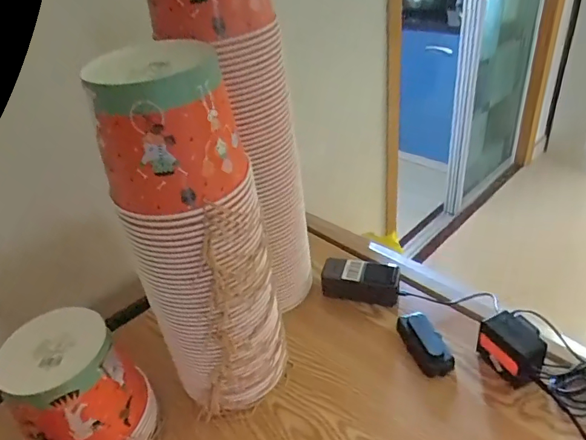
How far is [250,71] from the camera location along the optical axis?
0.560 meters

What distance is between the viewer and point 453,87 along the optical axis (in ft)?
7.994

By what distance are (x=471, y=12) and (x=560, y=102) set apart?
0.560m

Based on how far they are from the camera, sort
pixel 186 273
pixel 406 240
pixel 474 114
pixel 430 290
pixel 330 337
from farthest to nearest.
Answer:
1. pixel 474 114
2. pixel 406 240
3. pixel 430 290
4. pixel 330 337
5. pixel 186 273

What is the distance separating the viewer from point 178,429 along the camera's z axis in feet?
2.090

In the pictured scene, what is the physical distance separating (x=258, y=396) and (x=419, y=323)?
265 mm

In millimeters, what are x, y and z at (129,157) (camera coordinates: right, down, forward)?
(-155, -59, 440)

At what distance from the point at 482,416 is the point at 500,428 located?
0.025 m

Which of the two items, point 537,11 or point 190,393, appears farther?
point 537,11

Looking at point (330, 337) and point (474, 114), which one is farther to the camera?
point (474, 114)

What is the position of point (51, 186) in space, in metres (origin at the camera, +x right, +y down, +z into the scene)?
(-0.435, -0.059, 0.836)

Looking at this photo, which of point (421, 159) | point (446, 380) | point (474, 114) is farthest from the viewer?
point (421, 159)

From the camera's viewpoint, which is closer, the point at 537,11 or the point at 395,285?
the point at 395,285

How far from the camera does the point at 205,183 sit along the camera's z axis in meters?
0.464

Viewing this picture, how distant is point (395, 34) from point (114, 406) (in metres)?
1.871

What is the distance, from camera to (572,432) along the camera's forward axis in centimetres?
58.5

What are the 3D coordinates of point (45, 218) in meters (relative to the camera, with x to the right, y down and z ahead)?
(-0.446, -0.003, 0.838)

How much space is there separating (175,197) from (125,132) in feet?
0.251

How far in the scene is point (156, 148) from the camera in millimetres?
431

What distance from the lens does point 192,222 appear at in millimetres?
477

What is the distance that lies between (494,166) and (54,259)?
233.6cm

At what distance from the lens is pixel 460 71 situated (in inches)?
91.40

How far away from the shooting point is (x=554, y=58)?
2296mm
